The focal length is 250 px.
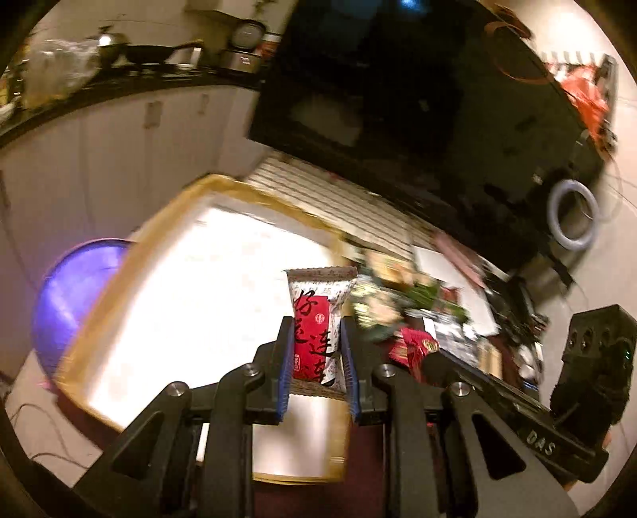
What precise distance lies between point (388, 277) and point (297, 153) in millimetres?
257

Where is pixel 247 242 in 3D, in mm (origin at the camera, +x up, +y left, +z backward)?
(26, 86, -296)

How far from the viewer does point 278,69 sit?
300 mm

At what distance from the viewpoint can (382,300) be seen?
29.1 centimetres

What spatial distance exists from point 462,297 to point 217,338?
403mm

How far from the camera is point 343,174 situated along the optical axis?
41.5 centimetres

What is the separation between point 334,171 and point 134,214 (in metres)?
1.065

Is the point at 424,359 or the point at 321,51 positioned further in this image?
the point at 321,51

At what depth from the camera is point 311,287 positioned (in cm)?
13.1

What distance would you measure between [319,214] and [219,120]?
4.578 feet

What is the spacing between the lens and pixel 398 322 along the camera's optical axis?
10.71 inches

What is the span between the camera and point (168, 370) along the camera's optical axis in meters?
0.148

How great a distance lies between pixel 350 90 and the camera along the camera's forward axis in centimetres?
31.5

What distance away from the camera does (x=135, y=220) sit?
3.195 ft

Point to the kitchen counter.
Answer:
(120, 76)

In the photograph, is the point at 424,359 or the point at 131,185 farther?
the point at 131,185

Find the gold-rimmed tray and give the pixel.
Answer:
[100,311]

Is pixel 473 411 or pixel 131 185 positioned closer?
pixel 473 411

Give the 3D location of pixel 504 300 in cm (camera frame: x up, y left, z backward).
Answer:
(-8.3, -42.2, -42.9)
